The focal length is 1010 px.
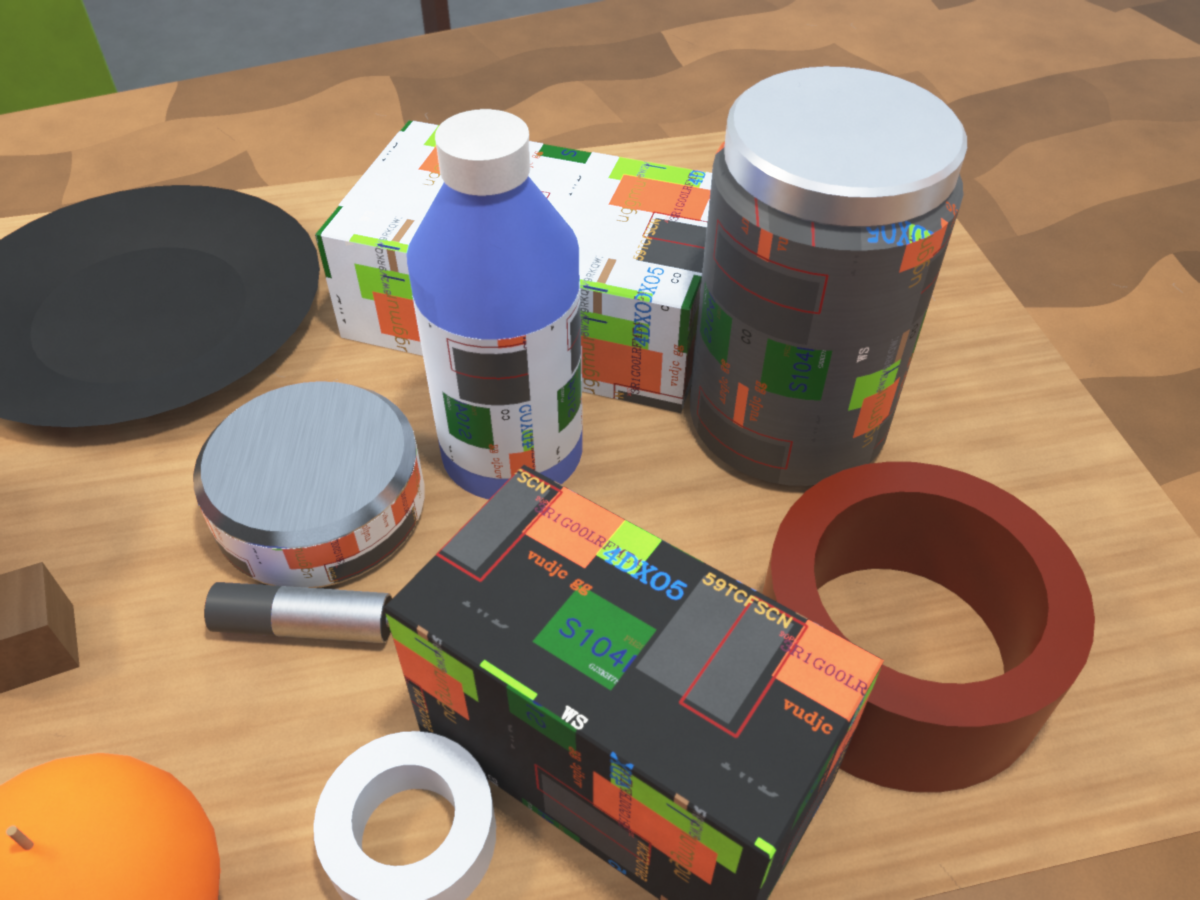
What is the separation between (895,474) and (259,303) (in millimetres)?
309

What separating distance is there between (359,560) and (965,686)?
0.218 metres

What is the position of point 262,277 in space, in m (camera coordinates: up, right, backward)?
(0.086, -0.168, -0.503)

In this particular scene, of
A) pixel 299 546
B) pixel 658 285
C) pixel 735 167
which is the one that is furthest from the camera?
pixel 658 285

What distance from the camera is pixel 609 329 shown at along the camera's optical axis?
0.428 metres

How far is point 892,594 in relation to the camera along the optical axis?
0.389 metres

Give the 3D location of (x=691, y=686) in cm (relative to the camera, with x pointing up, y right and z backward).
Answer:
(-6.4, 2.5, -27.4)

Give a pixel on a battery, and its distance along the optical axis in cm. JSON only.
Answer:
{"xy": [297, 612], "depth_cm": 36.4}

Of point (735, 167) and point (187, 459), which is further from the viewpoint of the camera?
point (187, 459)

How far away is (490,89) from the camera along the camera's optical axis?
2.104 feet

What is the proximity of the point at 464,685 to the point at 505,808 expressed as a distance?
0.211 feet

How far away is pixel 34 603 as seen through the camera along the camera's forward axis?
13.87 inches

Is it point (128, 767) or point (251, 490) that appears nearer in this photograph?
point (128, 767)

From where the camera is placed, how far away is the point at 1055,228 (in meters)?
0.545

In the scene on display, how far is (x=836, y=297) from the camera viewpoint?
0.343 metres

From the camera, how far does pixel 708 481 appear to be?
1.400 ft

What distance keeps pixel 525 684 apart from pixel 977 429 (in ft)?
0.866

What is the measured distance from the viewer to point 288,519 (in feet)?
1.210
